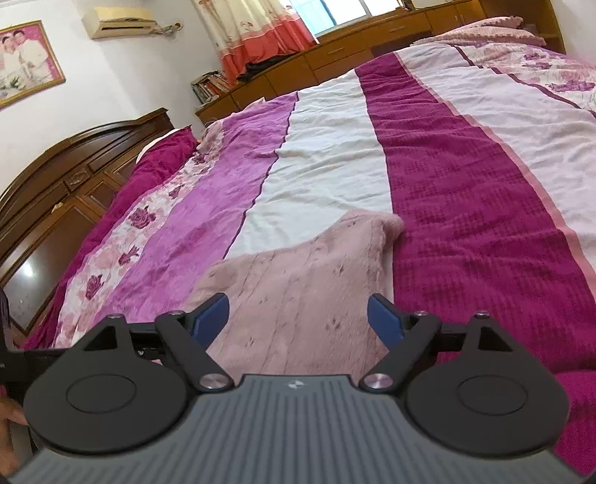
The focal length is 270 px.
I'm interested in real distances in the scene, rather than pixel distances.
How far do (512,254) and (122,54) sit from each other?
2654mm

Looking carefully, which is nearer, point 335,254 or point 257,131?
point 335,254

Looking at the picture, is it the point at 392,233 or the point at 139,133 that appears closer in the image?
the point at 392,233

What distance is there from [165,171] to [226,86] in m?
1.66

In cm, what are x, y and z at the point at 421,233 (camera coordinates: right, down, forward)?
(13.7, 0.1, 28.7)

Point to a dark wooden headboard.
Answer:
(67, 178)

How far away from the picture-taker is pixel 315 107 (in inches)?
36.51

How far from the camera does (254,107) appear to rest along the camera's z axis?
127.1 centimetres

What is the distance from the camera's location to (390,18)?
1.71 m

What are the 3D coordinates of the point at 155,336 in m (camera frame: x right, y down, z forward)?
(-0.046, 0.034, 0.078)

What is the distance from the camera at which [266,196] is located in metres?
0.58

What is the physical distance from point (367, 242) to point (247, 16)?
9.004ft

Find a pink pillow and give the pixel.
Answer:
(491, 29)

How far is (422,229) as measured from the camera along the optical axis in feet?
0.96

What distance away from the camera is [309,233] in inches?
15.62

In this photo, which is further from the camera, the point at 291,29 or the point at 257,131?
the point at 291,29

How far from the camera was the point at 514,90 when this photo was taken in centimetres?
38.4

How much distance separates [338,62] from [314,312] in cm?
236.5

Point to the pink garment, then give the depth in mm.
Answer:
(306,282), 230 mm

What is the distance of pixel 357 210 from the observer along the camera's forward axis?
0.37 m
